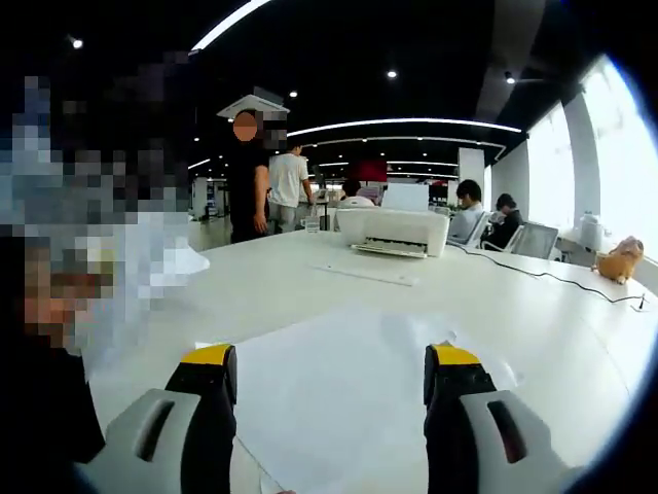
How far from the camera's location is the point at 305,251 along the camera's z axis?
77.8 centimetres

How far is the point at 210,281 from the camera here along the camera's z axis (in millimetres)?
467

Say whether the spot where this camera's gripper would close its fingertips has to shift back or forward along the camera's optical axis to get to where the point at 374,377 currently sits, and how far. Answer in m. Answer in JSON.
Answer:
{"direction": "forward", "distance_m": 0.078}

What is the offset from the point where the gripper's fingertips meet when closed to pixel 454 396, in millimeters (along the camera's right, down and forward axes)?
(35, -2, -72)

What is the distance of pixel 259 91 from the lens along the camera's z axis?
2.421 metres

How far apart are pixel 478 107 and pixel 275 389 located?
4.281 metres

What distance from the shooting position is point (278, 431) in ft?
0.439

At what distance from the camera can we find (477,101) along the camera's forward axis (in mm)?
2277

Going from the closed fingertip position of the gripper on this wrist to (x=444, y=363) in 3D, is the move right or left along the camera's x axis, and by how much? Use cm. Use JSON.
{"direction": "right", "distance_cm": 4.1}

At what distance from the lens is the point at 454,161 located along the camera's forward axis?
4.962 m

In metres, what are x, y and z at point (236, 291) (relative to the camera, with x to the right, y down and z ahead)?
(-0.195, 0.086, 0.423)

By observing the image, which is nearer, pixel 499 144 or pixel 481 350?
pixel 481 350

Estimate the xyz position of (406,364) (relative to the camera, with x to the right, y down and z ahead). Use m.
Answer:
(0.092, 0.135, 0.221)

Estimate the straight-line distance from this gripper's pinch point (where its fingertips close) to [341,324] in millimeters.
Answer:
198

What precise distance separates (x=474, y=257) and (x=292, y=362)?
76.9 centimetres

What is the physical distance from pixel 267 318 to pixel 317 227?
914 millimetres

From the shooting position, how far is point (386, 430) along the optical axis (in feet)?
0.443

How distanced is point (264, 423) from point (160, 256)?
25.9 centimetres

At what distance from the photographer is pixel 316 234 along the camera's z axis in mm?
1163

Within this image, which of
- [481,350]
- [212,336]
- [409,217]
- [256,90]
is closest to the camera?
[481,350]

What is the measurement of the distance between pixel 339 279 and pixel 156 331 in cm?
40.1

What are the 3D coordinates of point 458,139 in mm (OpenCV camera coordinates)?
(2990, -2590, 3916)

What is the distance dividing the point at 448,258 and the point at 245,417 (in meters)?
0.756

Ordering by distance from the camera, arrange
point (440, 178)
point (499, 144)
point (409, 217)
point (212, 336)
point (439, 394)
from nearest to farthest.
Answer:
1. point (439, 394)
2. point (212, 336)
3. point (409, 217)
4. point (499, 144)
5. point (440, 178)

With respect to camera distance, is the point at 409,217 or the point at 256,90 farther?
the point at 256,90

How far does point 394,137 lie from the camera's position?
4.628 metres

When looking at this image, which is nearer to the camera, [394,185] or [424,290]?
[424,290]
